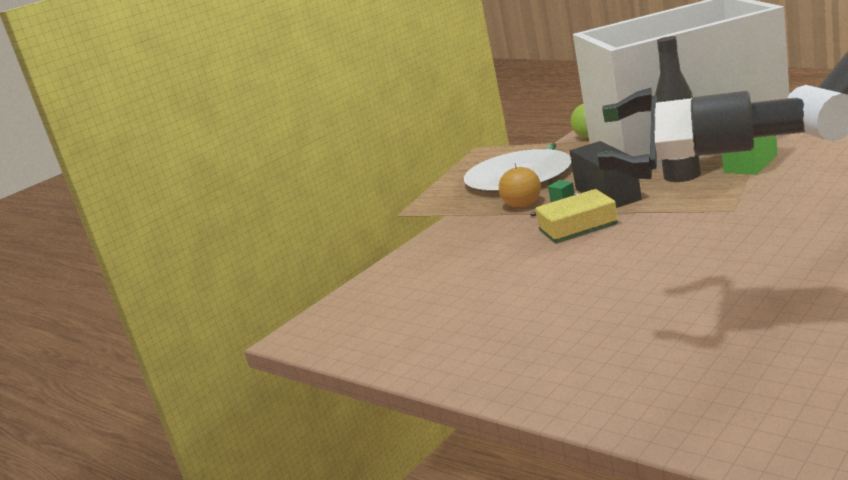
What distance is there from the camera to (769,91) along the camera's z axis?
1.52 metres

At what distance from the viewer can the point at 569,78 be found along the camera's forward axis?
487.7 cm

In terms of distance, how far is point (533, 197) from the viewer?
1.48 metres

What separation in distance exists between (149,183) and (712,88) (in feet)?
3.10

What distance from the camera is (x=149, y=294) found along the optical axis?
1454mm

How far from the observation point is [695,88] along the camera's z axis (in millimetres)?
1496

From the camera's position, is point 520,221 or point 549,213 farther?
point 520,221

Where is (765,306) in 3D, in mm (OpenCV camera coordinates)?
(405, 79, 1057)

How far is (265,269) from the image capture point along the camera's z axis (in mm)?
1632

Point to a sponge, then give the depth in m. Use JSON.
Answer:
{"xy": [576, 216], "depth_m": 1.339}

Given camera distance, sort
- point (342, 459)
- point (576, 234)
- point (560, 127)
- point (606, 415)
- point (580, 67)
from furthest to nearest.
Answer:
point (560, 127) → point (342, 459) → point (580, 67) → point (576, 234) → point (606, 415)

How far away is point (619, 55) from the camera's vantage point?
1.46m

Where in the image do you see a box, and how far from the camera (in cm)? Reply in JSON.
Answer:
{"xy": [602, 180], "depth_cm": 140.3}

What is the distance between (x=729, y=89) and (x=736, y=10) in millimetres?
194

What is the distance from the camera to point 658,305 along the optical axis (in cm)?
111.3

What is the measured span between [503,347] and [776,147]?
66.8 centimetres

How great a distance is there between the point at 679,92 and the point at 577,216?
269mm

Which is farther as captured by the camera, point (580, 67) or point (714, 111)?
point (580, 67)

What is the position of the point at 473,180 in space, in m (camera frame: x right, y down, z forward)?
(0.092, -0.110, 1.649)
